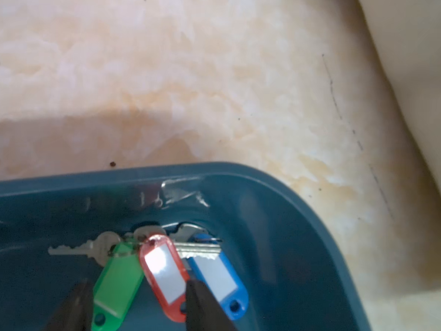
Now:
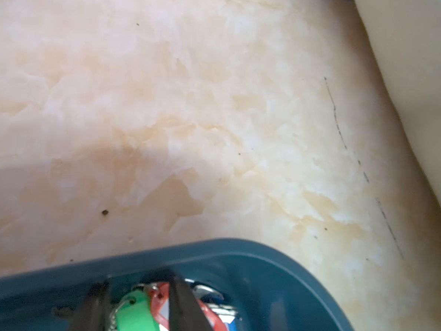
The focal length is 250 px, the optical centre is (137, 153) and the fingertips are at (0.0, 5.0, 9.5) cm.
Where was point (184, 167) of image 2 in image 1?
[187, 128]
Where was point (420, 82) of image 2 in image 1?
[410, 50]
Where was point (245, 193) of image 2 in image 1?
[244, 153]
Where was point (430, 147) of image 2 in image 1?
[420, 114]
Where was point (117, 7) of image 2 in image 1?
out of view
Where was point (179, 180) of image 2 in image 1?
[182, 139]
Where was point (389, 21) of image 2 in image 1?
out of view
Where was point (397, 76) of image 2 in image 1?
[389, 48]
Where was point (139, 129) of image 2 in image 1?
[145, 93]
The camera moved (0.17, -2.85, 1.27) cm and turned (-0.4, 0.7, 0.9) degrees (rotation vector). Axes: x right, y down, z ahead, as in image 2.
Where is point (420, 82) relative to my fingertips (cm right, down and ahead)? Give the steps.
Match in image 1: (410, 50)
Lens distortion: small, but non-square pixels can throw off triangulation
Estimated depth ≈ 17.5 cm
Right of the camera ≈ 19.9 cm
Down from the camera ≈ -4.7 cm
Offset = (right, down, depth) − fingertips = (19.9, -4.7, 17.5) − (0.0, 5.0, 9.5) = (19.9, -9.7, 8.0) cm
Between the fingers? no
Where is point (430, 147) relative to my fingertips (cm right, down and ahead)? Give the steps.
Match in image 1: (420, 114)
Lens distortion: small
Without the rotation = (420, 114) rotated by (0.4, -0.7, -0.9) degrees = (413, 108)
Disparity in y = 108 − 147 = -39 px
Pixels from centre = 108 − 153 = -45 px
Depth = (focal length × move down − pixels from centre × move ahead) ÷ disparity = (250 × (-2.85) − (-45) × 1.27) ÷ (-39) = (-712.5 − (-57.15)) ÷ (-39) = -655.35 ÷ (-39) = 16.8 cm
Right of the camera = (x − centre x) × depth ÷ focal length = (430 − 137) × 16.8 ÷ 250 = 19.7 cm
Down from the camera = (y − centre y) × depth ÷ focal length = (147 − 153) × 16.8 ÷ 250 = -0.4 cm
Offset = (right, down, depth) − fingertips = (19.7, -0.4, 16.8) − (0.0, 5.0, 9.5) = (19.7, -5.4, 7.3) cm
Between the fingers? no
